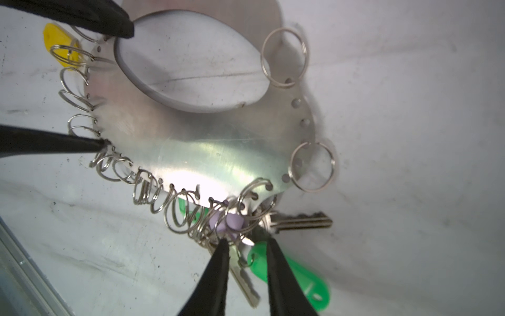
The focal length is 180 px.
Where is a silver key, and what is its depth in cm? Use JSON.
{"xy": [277, 222], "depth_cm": 10.1}
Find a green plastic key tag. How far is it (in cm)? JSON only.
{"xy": [314, 287], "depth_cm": 9.4}
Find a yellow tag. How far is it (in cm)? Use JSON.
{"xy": [56, 36], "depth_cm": 14.4}
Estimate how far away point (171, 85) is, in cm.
11.4
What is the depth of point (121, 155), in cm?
13.6
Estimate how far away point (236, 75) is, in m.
0.098
